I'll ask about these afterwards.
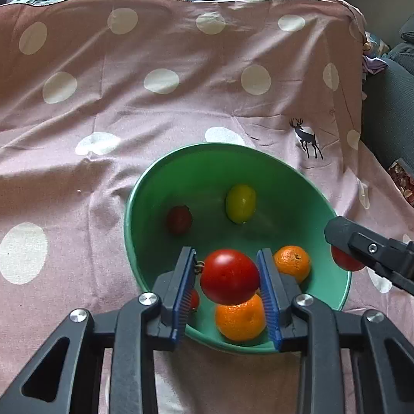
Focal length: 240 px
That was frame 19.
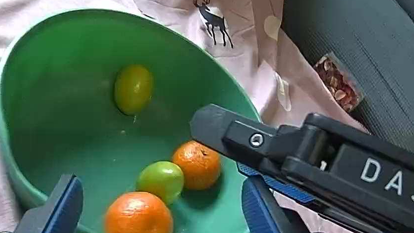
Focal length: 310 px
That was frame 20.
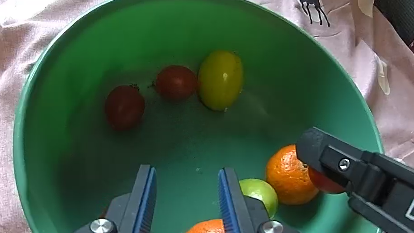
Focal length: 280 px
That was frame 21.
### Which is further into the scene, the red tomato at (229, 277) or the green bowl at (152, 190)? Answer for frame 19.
The farther one is the green bowl.

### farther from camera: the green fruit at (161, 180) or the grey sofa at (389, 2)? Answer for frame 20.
I think the grey sofa.

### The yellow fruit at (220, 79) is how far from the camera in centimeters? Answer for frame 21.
It's roughly 20.7cm from the lens.

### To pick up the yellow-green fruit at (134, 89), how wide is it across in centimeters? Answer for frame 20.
I'd say 3.6cm.

